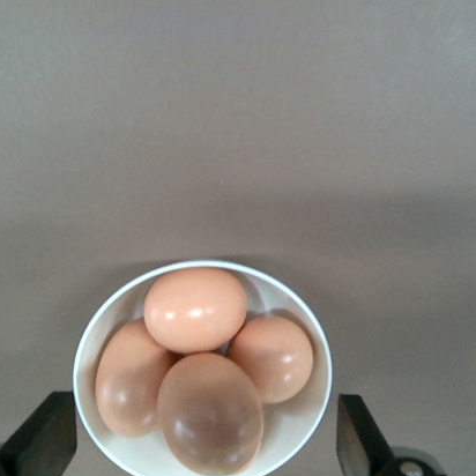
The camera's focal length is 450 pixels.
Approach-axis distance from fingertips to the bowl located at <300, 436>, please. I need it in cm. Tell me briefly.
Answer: The bowl located at <300, 436>: 5.0 cm.
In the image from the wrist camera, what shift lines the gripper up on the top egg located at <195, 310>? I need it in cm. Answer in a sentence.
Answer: Adjust 0.9 cm to the left and 2.4 cm up.
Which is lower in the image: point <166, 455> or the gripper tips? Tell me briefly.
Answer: Point <166, 455> is lower in the image.
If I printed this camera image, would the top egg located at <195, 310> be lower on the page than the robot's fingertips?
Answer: No.
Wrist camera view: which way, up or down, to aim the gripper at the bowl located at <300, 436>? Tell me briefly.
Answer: Down, in its own frame.
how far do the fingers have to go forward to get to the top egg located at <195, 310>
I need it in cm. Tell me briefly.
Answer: About 4.2 cm.
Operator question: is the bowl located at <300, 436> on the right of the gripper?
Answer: yes
